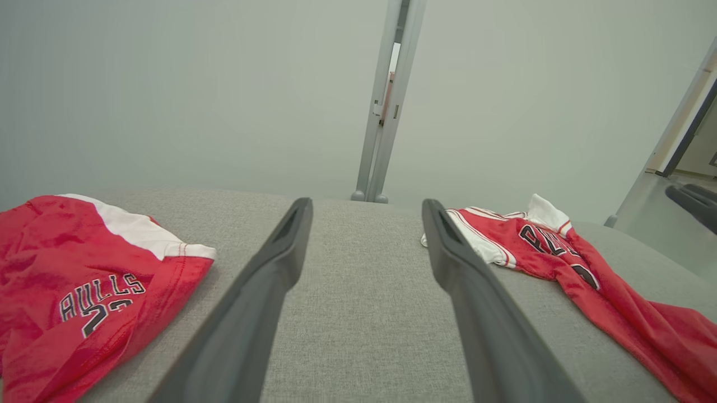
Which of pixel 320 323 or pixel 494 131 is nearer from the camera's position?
pixel 320 323

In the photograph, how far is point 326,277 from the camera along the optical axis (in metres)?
0.288

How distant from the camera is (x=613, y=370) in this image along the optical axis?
0.242m

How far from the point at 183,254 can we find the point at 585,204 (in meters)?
1.171

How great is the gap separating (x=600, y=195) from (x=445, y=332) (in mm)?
1021

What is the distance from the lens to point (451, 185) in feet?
2.710

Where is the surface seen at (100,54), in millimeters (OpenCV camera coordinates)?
(-563, -305, 569)

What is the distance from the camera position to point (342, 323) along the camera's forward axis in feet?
0.796

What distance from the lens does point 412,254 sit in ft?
1.138

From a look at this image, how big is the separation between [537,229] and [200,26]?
0.757m

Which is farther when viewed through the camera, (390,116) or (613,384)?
(390,116)

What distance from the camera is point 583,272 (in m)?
0.350

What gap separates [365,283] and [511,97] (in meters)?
0.697

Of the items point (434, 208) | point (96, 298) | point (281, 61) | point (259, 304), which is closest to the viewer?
point (259, 304)

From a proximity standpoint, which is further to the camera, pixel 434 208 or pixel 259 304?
pixel 434 208

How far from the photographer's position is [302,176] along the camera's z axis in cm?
76.0

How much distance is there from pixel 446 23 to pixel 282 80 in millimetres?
410

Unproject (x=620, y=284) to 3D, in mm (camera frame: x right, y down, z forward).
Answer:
(314, 109, 314)

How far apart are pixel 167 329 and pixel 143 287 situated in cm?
5.4

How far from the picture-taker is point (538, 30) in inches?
26.11

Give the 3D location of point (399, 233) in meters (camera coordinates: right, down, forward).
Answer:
(0.059, 0.057, 0.390)

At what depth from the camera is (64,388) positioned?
158 mm

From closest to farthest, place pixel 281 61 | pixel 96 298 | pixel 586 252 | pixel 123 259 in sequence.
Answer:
pixel 96 298
pixel 123 259
pixel 586 252
pixel 281 61
